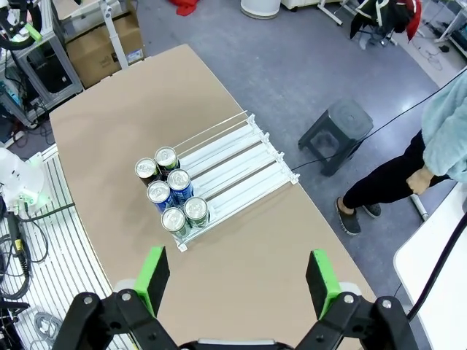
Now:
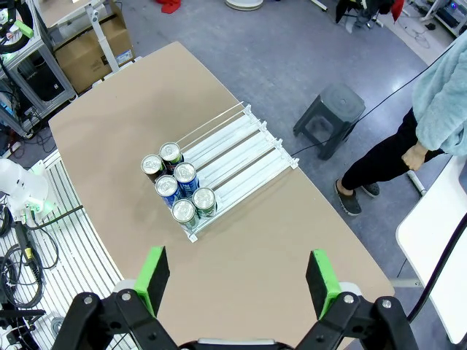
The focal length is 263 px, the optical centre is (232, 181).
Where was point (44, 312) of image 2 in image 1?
[28, 305]
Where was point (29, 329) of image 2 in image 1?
[12, 321]
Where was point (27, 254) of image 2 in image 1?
[17, 245]
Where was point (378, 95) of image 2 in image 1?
[387, 114]
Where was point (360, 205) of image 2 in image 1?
[359, 225]
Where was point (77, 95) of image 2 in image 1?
[84, 90]
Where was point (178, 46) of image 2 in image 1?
[186, 49]
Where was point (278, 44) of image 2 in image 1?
[290, 55]
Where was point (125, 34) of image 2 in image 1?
[137, 33]
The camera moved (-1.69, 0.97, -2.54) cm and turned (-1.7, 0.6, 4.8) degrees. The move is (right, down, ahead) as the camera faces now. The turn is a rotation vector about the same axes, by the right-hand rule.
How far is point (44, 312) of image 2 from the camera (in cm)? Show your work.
In image 1: (28, 305)
Lens distortion: too large to triangulate
Depth by eye ≈ 64.7 cm
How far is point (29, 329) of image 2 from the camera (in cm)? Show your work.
In image 1: (12, 321)
Lens distortion: too large to triangulate
Depth by eye ≈ 63.2 cm
